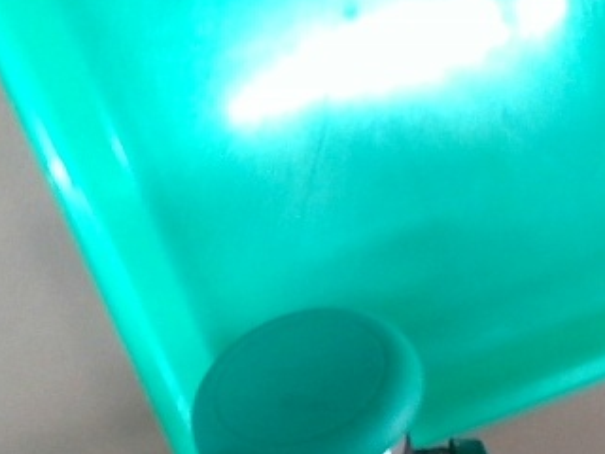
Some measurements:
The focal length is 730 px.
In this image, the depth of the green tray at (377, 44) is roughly 285 mm.
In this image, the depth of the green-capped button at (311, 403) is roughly 128 mm.
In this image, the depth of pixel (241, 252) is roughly 305 mm.
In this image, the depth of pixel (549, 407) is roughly 301 mm.
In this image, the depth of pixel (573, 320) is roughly 291 mm.
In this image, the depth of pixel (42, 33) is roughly 292 mm.
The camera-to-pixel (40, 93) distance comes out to 280 mm.
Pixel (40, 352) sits 321 mm from the camera.
